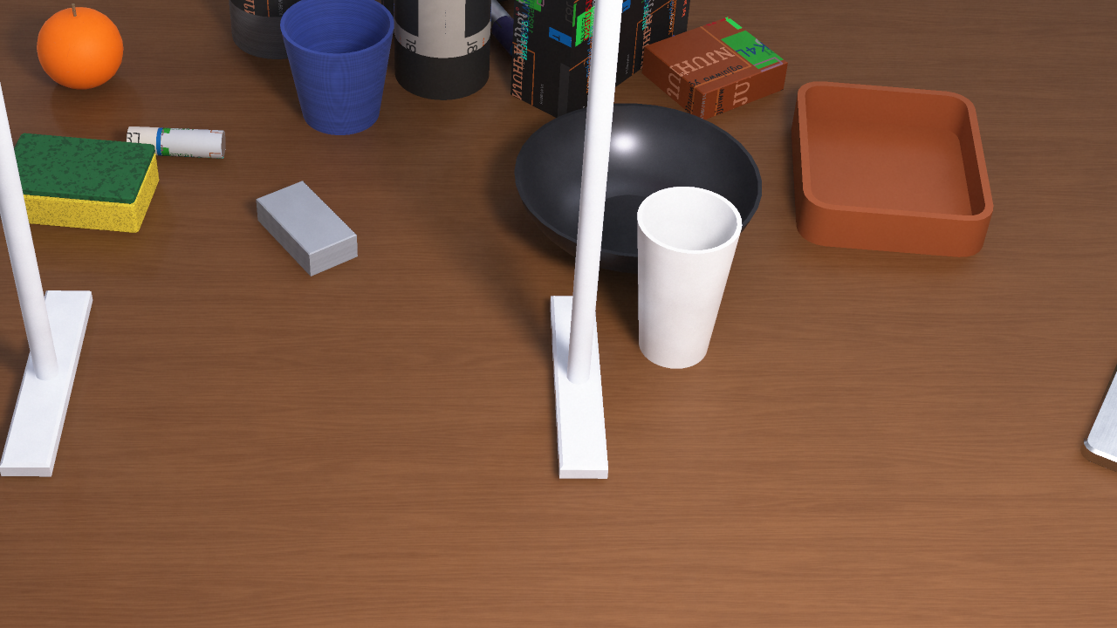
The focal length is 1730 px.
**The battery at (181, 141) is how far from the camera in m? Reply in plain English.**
1.28m or so.

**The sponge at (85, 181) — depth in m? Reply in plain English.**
1.21m.

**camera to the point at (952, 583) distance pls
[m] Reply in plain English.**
About 1.03m from the camera.

